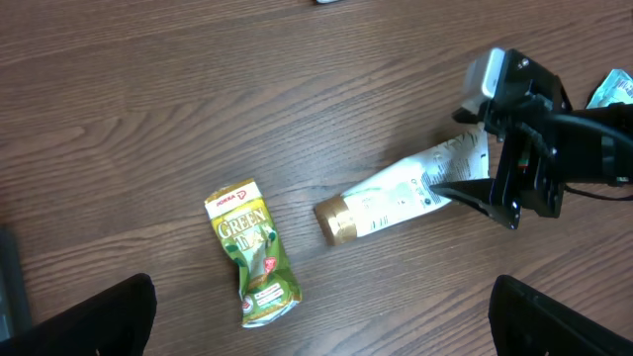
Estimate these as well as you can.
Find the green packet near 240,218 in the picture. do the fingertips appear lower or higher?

lower

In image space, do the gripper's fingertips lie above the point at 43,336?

yes

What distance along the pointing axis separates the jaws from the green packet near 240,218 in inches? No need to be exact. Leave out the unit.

7

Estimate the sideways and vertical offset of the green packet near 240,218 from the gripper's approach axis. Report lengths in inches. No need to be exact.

3 to the left and 4 down

